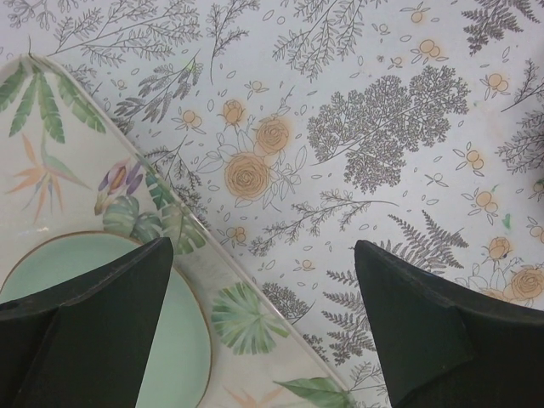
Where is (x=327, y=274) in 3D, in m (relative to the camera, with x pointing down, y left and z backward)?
(0.059, -0.055, -0.293)

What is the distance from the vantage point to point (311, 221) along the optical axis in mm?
289

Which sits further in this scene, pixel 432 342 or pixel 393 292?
pixel 393 292

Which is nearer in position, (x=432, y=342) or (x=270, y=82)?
(x=432, y=342)

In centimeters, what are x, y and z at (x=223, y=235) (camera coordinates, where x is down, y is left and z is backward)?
(2.6, 3.7, -29.8)

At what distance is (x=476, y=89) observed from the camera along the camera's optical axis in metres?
0.264

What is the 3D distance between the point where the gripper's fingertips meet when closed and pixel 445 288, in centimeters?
7.8

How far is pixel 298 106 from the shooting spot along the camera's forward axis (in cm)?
27.8

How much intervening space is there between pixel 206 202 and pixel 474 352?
251 mm

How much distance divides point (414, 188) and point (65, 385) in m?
0.271

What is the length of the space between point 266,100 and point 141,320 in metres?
0.214

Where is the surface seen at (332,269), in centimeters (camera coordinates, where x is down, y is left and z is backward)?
(5.5, -5.9, -29.2)

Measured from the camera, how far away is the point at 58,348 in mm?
70

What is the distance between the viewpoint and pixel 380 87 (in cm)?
27.0

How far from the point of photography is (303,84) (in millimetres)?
276

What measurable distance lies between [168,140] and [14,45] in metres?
0.165

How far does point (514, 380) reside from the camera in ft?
0.188

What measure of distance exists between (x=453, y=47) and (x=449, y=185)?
110mm

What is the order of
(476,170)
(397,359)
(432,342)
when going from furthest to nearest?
(476,170)
(397,359)
(432,342)

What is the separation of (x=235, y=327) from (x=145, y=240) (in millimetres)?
113

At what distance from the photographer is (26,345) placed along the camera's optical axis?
0.061 meters

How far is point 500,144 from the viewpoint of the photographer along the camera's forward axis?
0.267 metres

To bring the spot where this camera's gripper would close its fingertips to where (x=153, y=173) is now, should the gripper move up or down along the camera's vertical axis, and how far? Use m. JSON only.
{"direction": "up", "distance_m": 0.046}

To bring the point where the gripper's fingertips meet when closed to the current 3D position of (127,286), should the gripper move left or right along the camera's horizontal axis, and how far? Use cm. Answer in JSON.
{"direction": "left", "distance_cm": 4.2}

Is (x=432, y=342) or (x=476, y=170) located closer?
(x=432, y=342)

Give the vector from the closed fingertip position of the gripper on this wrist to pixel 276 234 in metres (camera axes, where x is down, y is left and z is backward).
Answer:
(0.006, -0.011, -0.144)

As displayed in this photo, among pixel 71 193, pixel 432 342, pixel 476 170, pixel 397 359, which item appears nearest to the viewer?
pixel 432 342
